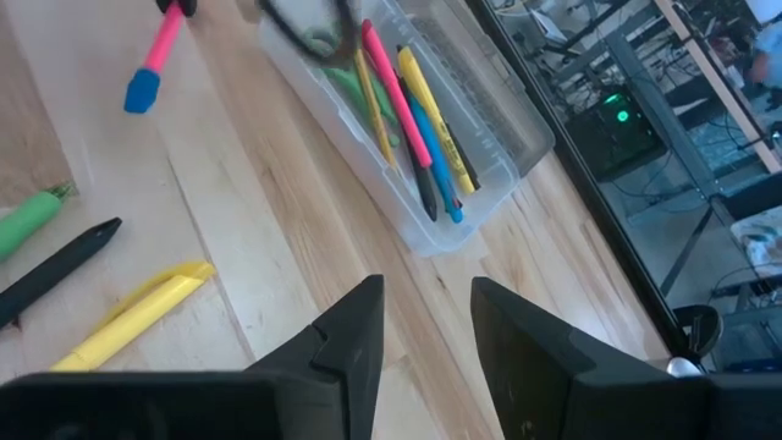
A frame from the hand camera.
[INFO] the yellow highlighter @ (169, 287) forward offset from the jaw tips along the gripper's axis: 6.3cm
[INFO] required TCP move to reach the yellow pen @ (362, 69): Left by 3.5cm, up by 6.0cm, forward by 23.7cm
[INFO] the black pen @ (50, 273) along-axis distance ahead of gripper: 4.5cm
[INFO] lateral move to align with the black pen @ (50, 273): Left by 14.9cm
[INFO] left/right shift for the yellow highlighter @ (169, 287): Left by 11.3cm
